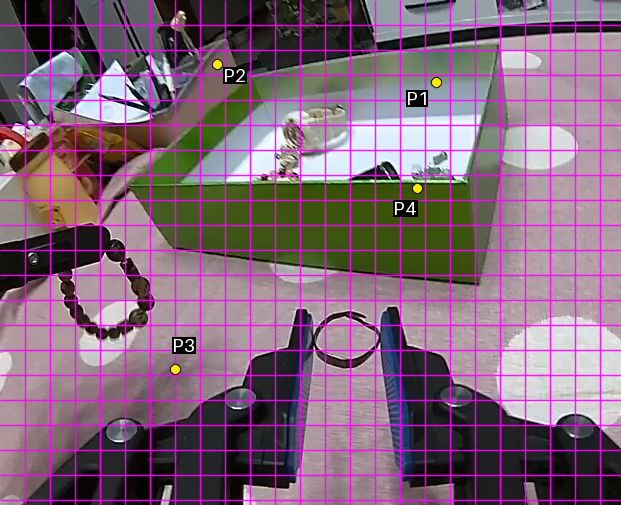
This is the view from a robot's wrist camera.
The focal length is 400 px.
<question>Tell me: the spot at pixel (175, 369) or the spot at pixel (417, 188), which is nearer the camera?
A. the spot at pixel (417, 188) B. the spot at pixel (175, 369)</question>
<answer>A</answer>
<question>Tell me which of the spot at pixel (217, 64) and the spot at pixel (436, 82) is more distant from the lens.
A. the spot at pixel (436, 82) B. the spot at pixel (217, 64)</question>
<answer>B</answer>
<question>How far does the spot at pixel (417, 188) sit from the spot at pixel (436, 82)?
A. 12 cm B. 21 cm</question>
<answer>B</answer>
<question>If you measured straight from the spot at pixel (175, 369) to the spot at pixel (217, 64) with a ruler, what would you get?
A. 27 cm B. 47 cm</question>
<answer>B</answer>
